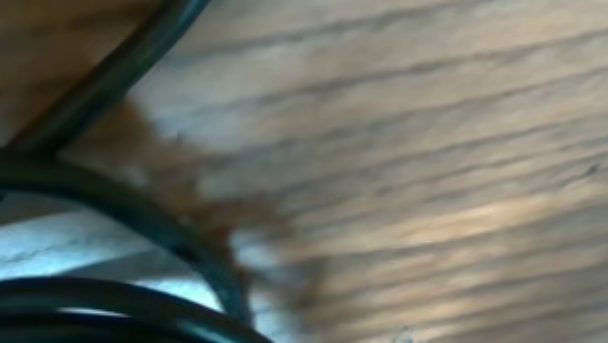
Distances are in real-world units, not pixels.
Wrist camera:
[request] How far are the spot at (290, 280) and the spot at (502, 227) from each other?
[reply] Roughly 4.4 cm in a straight line.
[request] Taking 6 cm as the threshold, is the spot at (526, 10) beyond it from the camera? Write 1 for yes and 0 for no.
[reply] 1
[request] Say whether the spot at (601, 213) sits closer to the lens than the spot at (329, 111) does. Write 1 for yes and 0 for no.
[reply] 0
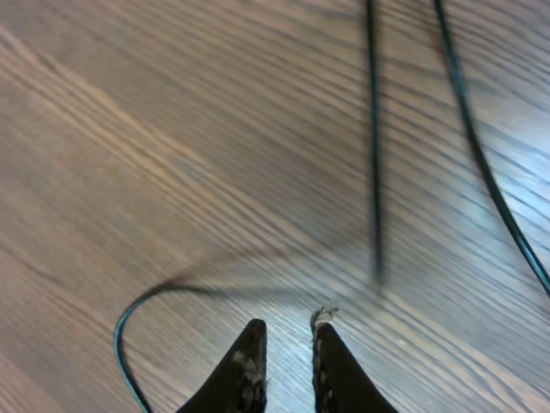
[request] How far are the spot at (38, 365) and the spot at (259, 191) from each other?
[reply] Roughly 28.9 cm in a straight line.
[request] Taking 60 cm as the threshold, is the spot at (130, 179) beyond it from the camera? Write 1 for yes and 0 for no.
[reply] 0
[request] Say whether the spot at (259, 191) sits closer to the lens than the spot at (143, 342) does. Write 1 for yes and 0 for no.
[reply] 1
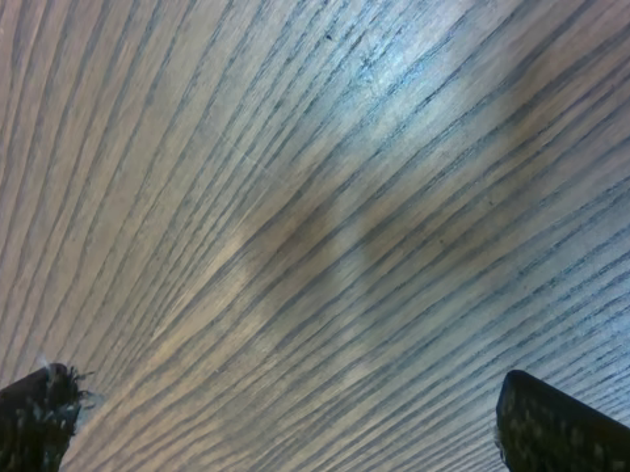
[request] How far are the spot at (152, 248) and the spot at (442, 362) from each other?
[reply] Roughly 11.8 cm in a straight line.
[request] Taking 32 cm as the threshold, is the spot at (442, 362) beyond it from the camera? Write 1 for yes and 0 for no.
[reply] 0
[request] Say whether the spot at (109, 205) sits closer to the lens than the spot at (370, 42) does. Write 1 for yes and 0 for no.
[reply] 0
